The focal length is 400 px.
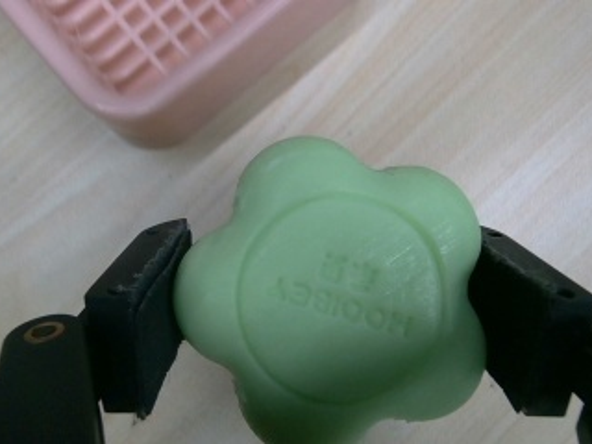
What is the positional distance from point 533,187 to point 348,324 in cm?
12.5

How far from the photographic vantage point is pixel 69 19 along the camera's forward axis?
0.469 feet

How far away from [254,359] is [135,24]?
13.0cm

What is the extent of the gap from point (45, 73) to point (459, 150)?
163 mm

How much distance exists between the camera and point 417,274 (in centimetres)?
7.3

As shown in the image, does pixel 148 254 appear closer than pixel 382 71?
Yes

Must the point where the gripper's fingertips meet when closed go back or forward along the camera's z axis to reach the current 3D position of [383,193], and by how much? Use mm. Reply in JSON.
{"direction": "back", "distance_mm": 39}

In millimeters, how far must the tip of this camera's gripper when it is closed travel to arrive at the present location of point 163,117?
65

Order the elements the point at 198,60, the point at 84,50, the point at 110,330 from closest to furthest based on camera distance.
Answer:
the point at 110,330 → the point at 198,60 → the point at 84,50

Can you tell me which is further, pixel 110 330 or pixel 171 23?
pixel 171 23

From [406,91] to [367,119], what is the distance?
0.063 ft

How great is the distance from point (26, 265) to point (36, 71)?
74 millimetres

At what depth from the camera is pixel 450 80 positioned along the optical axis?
16.0cm

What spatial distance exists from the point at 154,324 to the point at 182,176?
0.088 metres

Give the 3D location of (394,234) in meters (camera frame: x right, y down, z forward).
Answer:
(0.018, 0.002, 0.073)

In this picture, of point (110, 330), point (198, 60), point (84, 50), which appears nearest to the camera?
point (110, 330)

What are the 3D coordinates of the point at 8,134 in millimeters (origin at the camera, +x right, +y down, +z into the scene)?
(-110, -34, 148)

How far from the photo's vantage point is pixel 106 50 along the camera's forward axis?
0.144 m

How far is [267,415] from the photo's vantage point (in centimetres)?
7.7

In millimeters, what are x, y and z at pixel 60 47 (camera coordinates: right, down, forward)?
(-74, -55, 123)

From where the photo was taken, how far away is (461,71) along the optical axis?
16.0cm

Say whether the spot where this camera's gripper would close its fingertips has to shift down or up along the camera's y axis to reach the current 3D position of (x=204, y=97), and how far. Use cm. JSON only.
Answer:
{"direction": "up", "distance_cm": 4.9}

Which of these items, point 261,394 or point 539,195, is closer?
point 261,394

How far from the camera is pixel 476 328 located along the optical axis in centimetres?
8.1

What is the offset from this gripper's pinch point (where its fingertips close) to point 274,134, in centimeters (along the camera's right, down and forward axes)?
(-1.4, -4.1, 4.1)

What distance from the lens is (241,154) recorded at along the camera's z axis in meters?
0.153

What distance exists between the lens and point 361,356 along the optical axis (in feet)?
0.241
